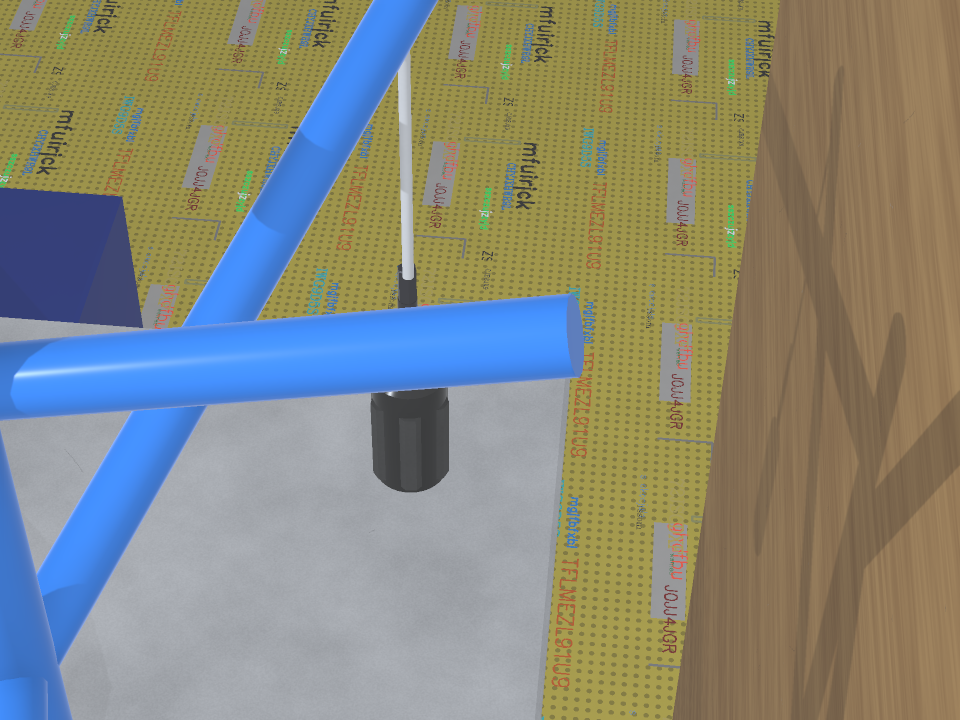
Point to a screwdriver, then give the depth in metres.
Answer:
[410, 426], 0.471 metres

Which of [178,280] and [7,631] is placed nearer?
[7,631]

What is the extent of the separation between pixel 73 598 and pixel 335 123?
0.11 metres

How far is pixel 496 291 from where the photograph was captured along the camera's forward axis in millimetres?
2178

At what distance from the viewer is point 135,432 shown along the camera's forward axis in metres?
0.34

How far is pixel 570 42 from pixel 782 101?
1883mm

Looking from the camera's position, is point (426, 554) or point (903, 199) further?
point (426, 554)

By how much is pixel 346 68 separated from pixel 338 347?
5.31 inches

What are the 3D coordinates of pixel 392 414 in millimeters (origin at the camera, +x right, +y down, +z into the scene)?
(-22, 14, 471)

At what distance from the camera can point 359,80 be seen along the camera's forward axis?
0.38 m

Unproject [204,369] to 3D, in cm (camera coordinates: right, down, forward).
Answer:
(-3.8, 0.1, 26.1)

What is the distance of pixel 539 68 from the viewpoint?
8.120ft

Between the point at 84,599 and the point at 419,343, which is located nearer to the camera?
the point at 419,343

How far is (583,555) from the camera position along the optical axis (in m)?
1.91

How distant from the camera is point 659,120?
240.2 centimetres

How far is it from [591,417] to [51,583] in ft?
5.66

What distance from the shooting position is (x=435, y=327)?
0.831 ft

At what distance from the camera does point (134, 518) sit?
33.8 centimetres
